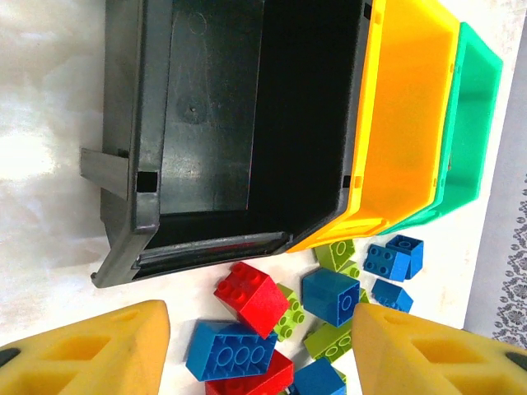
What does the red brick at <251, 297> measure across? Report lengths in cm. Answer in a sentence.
From the image, the width of the red brick at <251, 297> is estimated at 3.4 centimeters.
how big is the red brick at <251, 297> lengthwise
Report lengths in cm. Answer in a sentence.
At full length, the red brick at <251, 297> measures close to 4.9 centimeters.
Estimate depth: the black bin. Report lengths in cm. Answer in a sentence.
The z-distance from the camera to the black bin is 20.2 centimeters.
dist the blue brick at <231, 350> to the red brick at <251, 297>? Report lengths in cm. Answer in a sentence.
Going straight from the blue brick at <231, 350> to the red brick at <251, 297> covers 4.1 centimeters.
